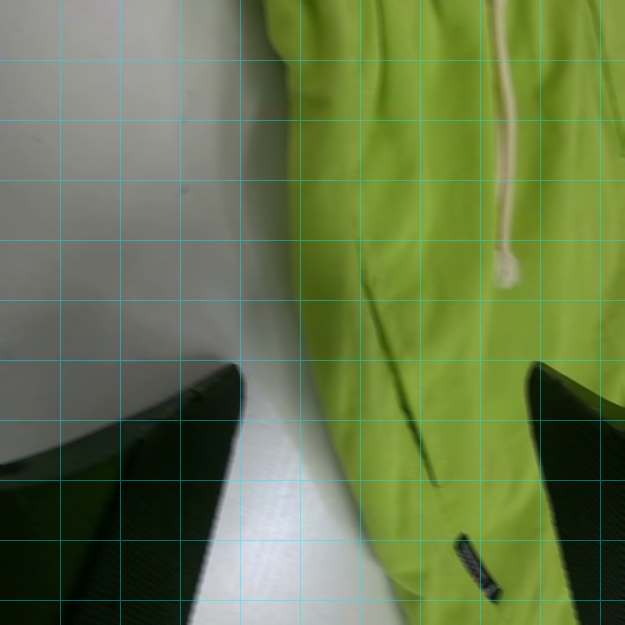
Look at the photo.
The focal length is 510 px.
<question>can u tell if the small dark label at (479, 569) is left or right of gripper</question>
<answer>right</answer>
